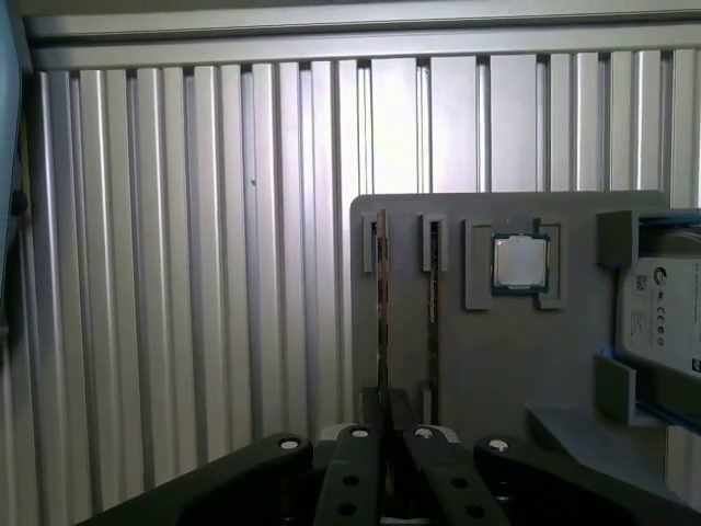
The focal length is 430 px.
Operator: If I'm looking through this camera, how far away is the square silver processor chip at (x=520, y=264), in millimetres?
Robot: It's 270 mm away.
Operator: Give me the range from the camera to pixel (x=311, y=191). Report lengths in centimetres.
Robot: Somewhere near 29.1 cm.
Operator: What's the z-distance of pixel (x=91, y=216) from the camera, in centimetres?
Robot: The depth is 29.7 cm.
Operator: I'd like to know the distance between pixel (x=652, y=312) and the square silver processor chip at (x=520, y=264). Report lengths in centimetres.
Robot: Around 7.5 cm, point to point.
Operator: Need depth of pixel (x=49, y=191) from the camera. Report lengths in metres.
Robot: Depth: 0.297 m.
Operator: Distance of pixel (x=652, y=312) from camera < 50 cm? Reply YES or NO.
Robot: YES
